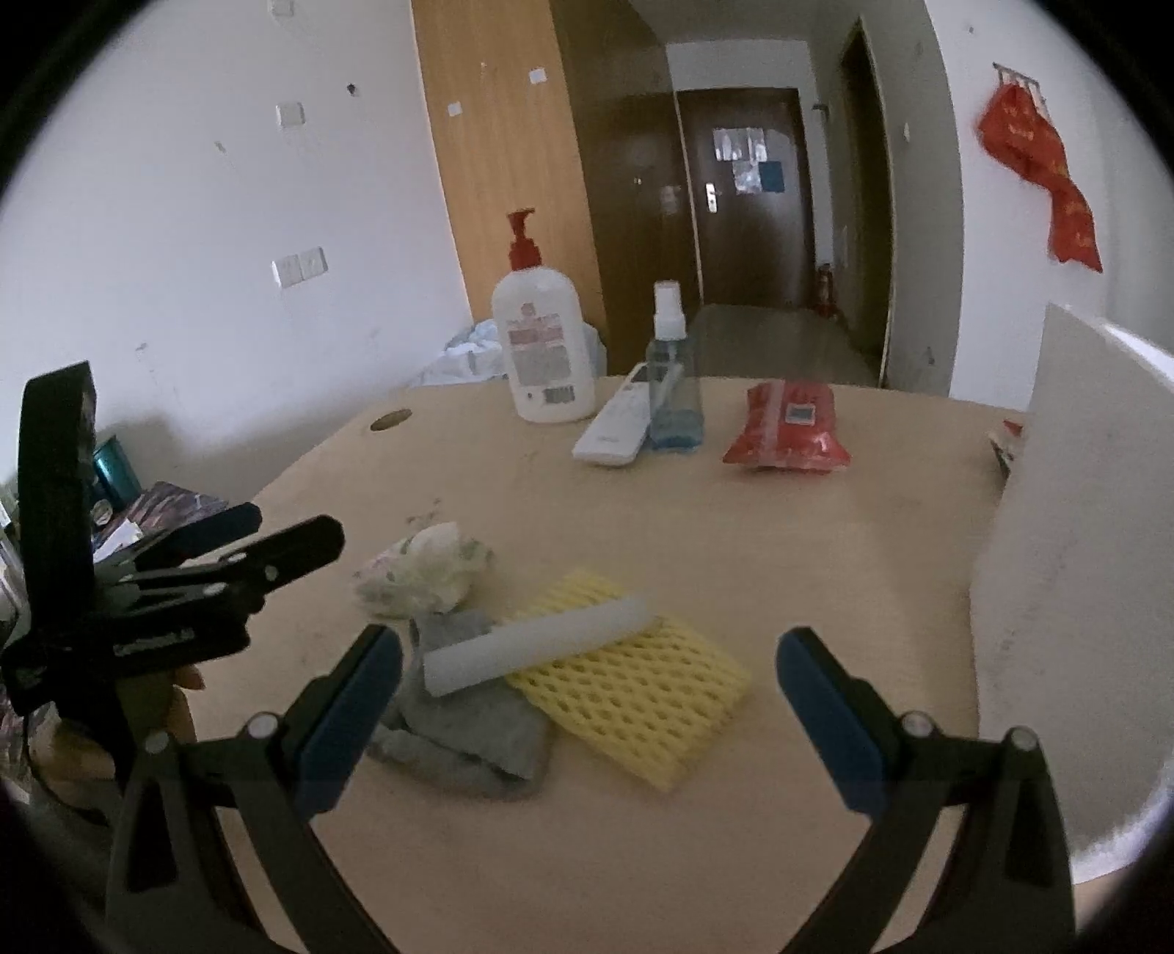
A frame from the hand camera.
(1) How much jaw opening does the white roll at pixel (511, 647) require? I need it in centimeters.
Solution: 2.0 centimeters.
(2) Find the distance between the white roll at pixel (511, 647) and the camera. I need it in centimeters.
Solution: 18.5 centimeters.
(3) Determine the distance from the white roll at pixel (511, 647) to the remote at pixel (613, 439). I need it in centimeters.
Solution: 19.7 centimeters.
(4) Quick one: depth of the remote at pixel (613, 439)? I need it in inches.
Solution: 13.4 inches.
